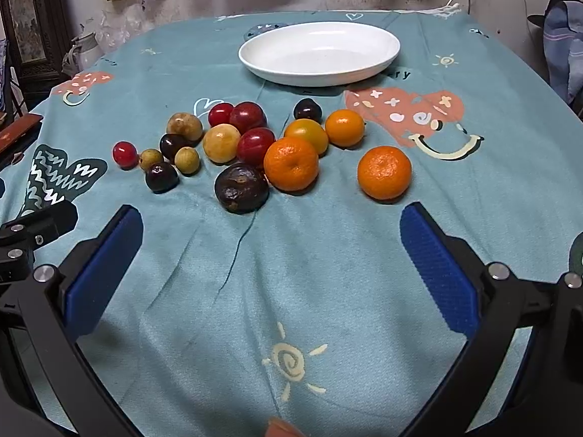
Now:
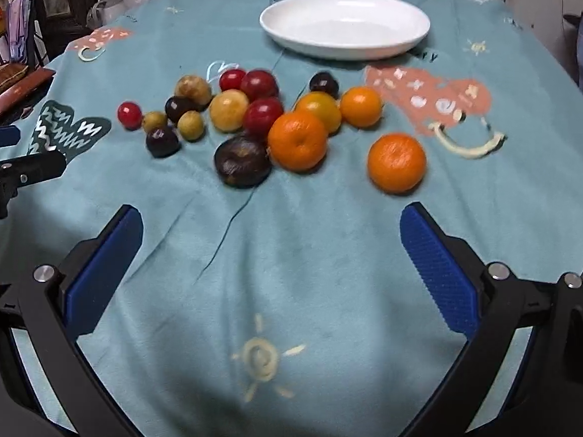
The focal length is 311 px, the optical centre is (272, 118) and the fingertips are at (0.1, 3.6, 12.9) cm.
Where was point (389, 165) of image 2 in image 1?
[378, 175]
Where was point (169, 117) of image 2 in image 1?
[164, 154]
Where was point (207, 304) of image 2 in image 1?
[228, 320]
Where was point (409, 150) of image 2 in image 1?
[394, 160]
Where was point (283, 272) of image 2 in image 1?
[295, 283]
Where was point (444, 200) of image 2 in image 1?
[432, 201]
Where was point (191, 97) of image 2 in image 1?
[183, 133]
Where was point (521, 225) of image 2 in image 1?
[506, 214]
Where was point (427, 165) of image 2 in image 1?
[413, 172]
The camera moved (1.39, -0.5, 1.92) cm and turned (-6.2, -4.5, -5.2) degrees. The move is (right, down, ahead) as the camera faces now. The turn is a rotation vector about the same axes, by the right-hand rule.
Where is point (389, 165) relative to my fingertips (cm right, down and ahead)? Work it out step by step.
In image 1: (378, 175)
Lens distortion: too large to triangulate
Depth by eye ≈ 20.5 cm
Right of the camera ≈ 8.1 cm
Down from the camera ≈ 3.3 cm
Offset = (right, down, depth) - fingertips = (8.1, 3.3, 20.5) - (0.1, 3.6, 12.9) = (8.0, -0.3, 7.6) cm
Between the fingers? no
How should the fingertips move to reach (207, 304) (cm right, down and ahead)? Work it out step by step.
In image 1: (228, 320)
Lens distortion: too large to triangulate
Depth by eye ≈ 15.5 cm
Right of the camera ≈ -3.8 cm
Down from the camera ≈ 10.8 cm
Offset = (right, down, depth) - fingertips = (-3.8, 10.8, 15.5) - (0.1, 3.6, 12.9) = (-3.9, 7.2, 2.6) cm
Between the fingers? no
